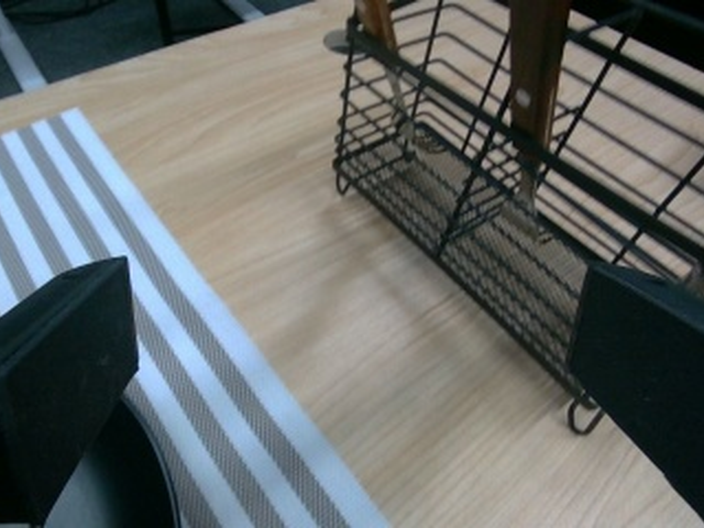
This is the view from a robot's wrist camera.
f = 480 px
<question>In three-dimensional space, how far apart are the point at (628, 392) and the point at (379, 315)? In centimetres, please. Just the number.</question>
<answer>19.7</answer>
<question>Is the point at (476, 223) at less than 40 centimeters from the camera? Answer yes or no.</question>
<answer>Yes.</answer>
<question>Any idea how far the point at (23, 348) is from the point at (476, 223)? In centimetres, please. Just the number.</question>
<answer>29.7</answer>
